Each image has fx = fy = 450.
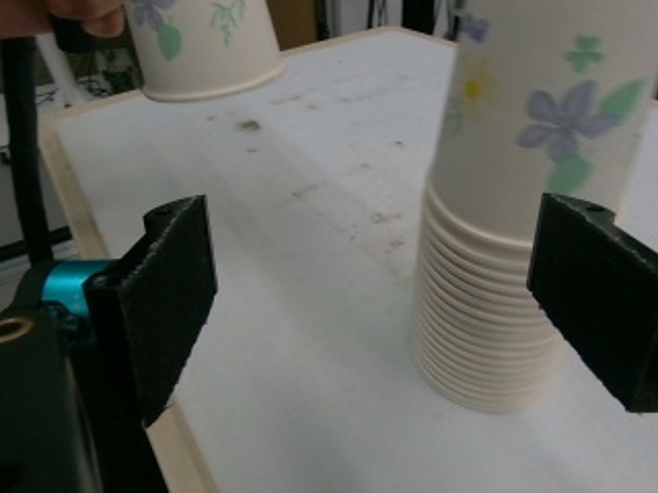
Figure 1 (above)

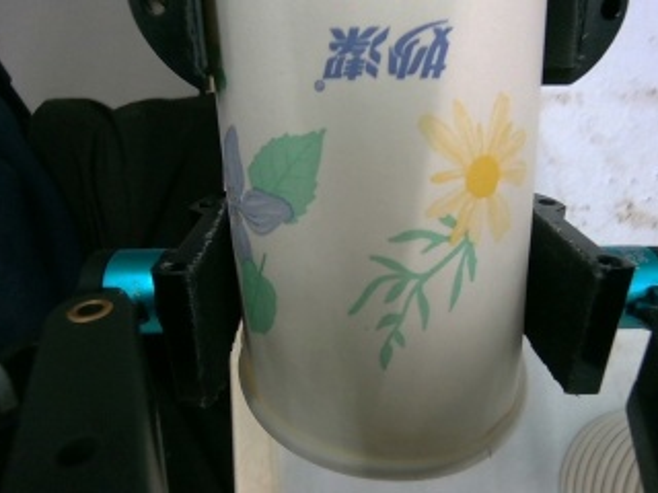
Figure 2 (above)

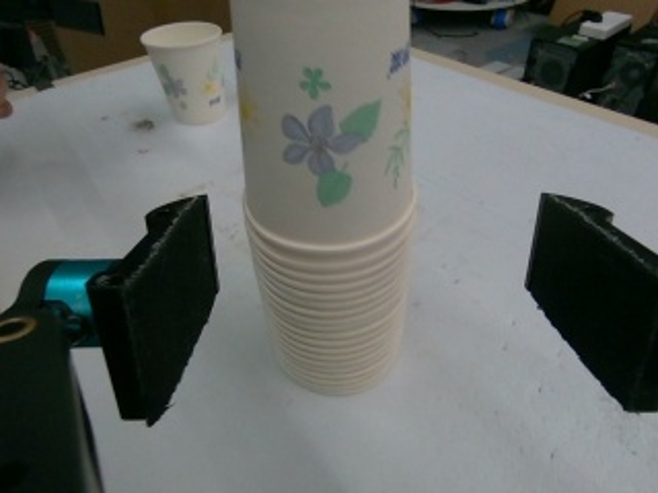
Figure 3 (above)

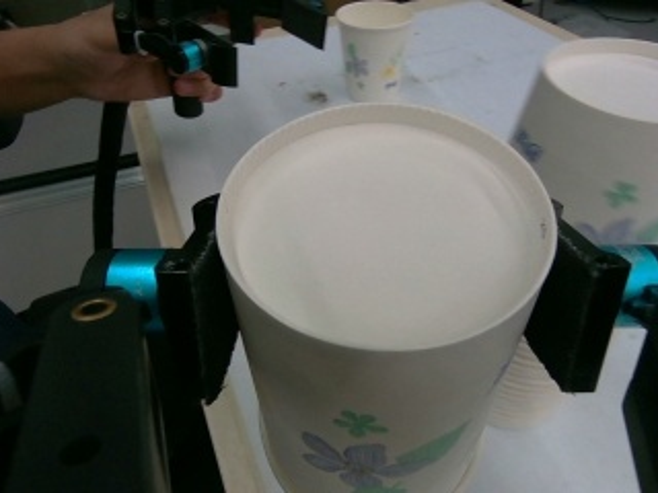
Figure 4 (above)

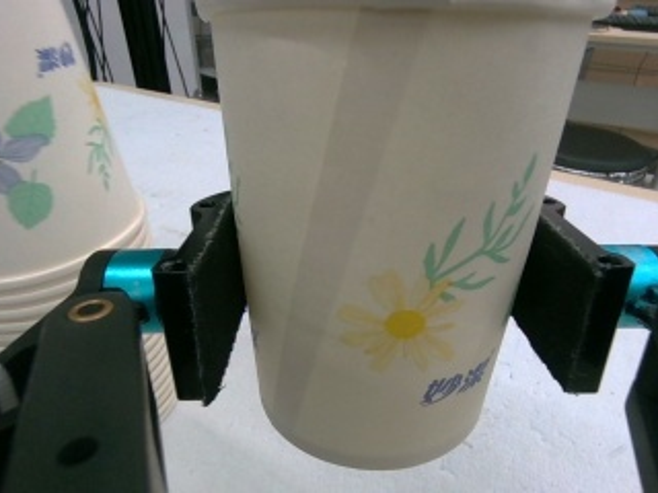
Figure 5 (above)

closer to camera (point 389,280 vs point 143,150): point 389,280
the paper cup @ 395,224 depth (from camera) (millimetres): 63
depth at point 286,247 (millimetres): 71
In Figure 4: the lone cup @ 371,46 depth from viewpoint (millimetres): 406
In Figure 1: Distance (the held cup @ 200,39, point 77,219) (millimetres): 231
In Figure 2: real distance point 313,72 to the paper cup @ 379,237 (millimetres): 26
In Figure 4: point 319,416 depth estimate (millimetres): 85
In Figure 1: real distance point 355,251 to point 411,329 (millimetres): 89
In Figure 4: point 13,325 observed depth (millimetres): 362
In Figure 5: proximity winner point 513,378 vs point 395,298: point 395,298
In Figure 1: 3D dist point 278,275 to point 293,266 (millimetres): 13
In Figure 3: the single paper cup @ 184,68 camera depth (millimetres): 411
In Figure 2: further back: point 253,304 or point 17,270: point 17,270
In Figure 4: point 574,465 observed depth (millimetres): 213
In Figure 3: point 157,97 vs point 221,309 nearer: point 221,309
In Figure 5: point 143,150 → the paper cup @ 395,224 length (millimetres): 456
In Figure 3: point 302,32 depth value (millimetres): 117
